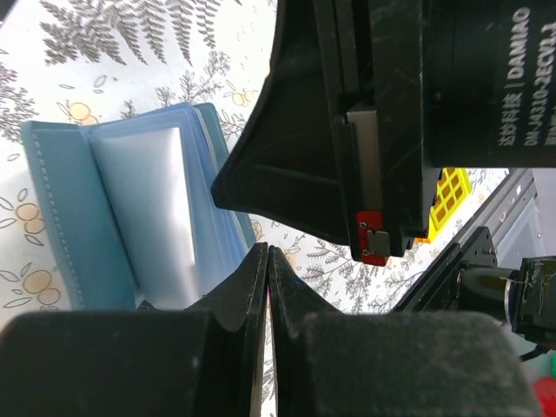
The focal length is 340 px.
**Does the point at (x=415, y=57) or the point at (x=166, y=169) sit farther from the camera?**
The point at (x=166, y=169) is further away.

**Checking: how far is the point at (x=194, y=172) from my camera right now in mm?**
Around 162 millimetres.

**Calculate the distance from the point at (x=60, y=286) to the point at (x=369, y=152). (in mm)**
About 177 millimetres apart.

**Length of the straight line joining the point at (x=194, y=172) and the point at (x=508, y=166) in mm?**
Approximately 124 millimetres.

**Please tell me the depth of the point at (x=281, y=142) as seen from the camera. (in mm)**
127 millimetres or so.

